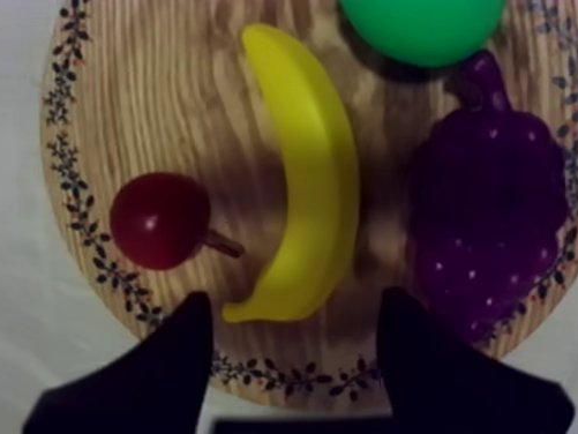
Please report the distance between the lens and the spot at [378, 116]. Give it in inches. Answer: The depth is 8.6 inches.
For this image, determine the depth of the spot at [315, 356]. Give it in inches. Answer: Around 9.9 inches.
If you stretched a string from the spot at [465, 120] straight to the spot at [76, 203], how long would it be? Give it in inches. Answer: Estimated: 8.9 inches.
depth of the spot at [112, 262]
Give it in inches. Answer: I'd estimate 10.4 inches.
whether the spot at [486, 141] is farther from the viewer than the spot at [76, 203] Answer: nope
